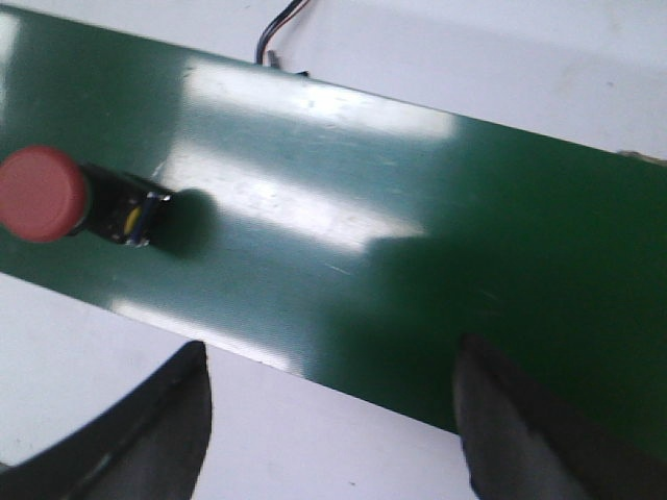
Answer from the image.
Q1. By how much, and which way, is the red button off to the side of the gripper? No need to be exact. Answer in a sentence.
A1. Compared with the fingertips, the red button sits off to the side by 11 centimetres to the left.

Q2. How much approach distance remains between the fingertips and the red button? No need to be exact. Answer in a sentence.
A2. The along-axis distance from the fingertips to the red button works out to 9 centimetres.

Q3. Determine the vertical component, in the gripper camera image, of the red button's offset from the gripper's pointing line. No need to be exact. Answer in a sentence.
A3. Viewed through the wrist-mounted camera, the red button is displaced vertically from the gripper's boresight by 2 centimetres up.

